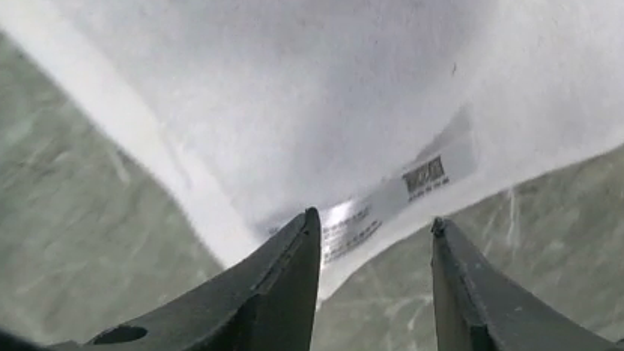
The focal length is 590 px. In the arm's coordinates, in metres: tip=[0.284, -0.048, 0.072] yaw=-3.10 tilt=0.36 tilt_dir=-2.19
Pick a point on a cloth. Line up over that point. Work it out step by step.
Cloth: at (373, 8)
Where the gripper would land: (340, 104)
Offset right in the image ≈ 0.011 m
Offset up in the image ≈ 0.034 m
Image right, in the arm's axes = (cos(yaw), sin(yaw)) = (cos(-3.10), sin(-3.10)) = (-0.999, -0.042)
Image up, in the arm's axes = (-sin(yaw), cos(yaw)) = (0.042, -0.999)
Move = offset right · image right + offset up · image up = 0.011 · (-0.999, -0.042) + 0.034 · (0.042, -0.999) = (-0.010, -0.034) m
Target = tip + move = (0.284, -0.048) + (-0.010, -0.034) = (0.274, -0.082) m
Distance to move = √((-0.010)² + (-0.034)²) = 0.035 m
Already lined up (within 0.02 m)? 0.035 ≥ 0.02, so no
